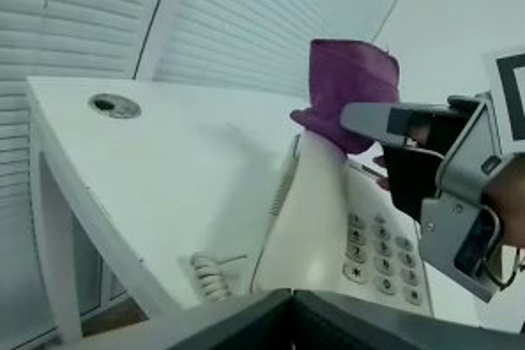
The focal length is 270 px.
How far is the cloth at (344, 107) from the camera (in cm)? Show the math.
True size ≈ 10.0 cm
Opposite edges: (335, 146), (361, 42)
Size in the image = √((361 − 335)² + (146 − 42)²) = 107 px
Depth = focal length × true size / size in the image = 270 × 10.0 / 107 = 25.2 cm
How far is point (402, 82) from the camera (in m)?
1.228
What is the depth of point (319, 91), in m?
0.250
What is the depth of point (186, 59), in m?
0.486
